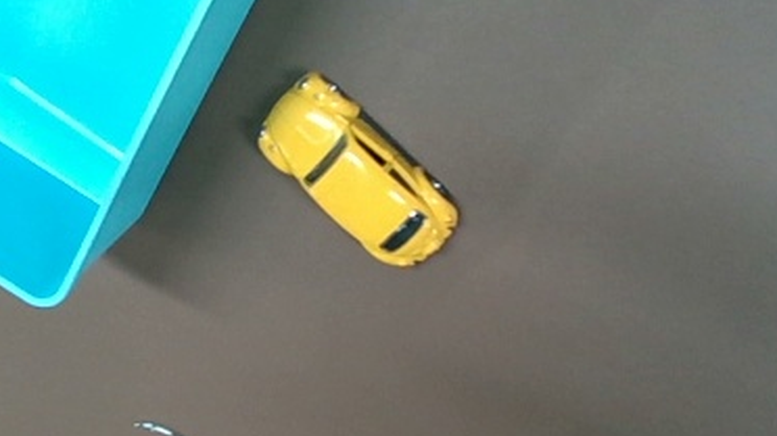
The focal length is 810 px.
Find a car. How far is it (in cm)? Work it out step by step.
Position in the image: (360, 199)
Endpoints: (277, 100), (440, 249)
Size in pixels = √((440 − 277)² + (249 − 100)²) = 221 px
Actual size ≈ 10.6 cm
Depth = focal length × actual size ÷ size in pixels = 810 × 10.6 ÷ 221 = 38.9 cm
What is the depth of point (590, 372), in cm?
42.5
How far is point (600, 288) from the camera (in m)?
0.409
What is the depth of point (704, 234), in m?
0.391
